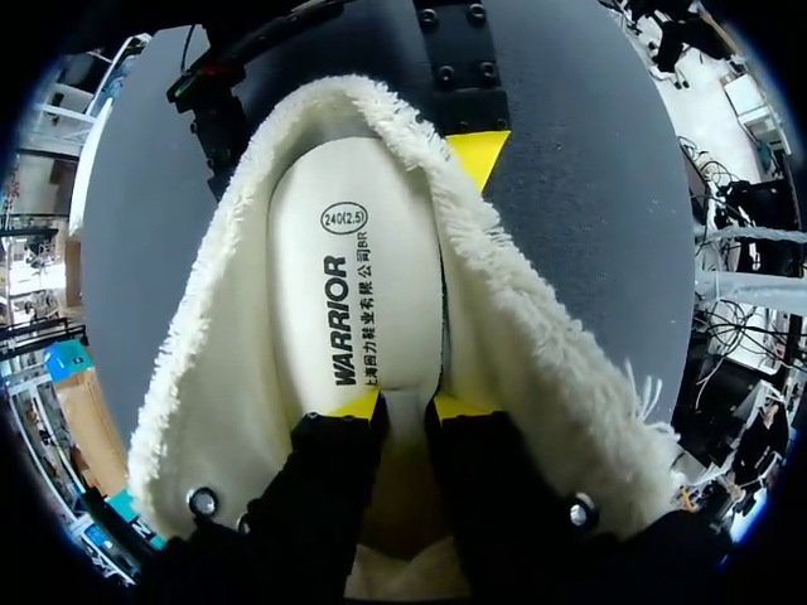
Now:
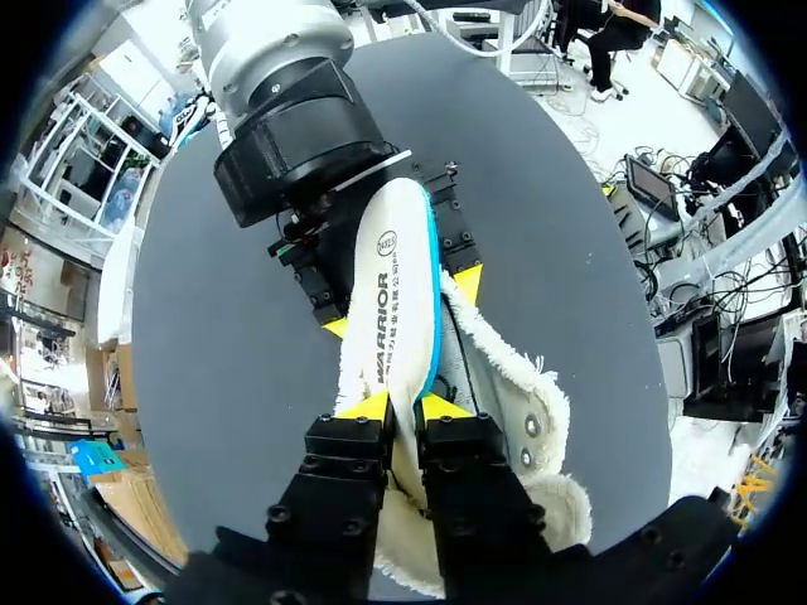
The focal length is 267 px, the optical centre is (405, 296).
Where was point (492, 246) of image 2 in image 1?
[524, 130]
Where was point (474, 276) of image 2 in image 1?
[491, 147]
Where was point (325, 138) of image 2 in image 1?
out of view
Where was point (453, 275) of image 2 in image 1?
[447, 136]
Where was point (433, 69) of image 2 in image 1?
out of view
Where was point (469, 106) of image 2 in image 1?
out of view
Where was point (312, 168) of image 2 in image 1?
moved
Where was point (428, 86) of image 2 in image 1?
out of view
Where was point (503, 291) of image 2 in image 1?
[527, 203]
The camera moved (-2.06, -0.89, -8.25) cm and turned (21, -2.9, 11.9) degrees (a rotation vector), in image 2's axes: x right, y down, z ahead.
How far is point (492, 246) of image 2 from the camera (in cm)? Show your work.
In image 1: (524, 130)
Lens distortion: too large to triangulate
Estimated depth: about 20.3 cm
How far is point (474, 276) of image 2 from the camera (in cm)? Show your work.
In image 1: (491, 147)
Lens distortion: too large to triangulate
Estimated depth: about 16.3 cm
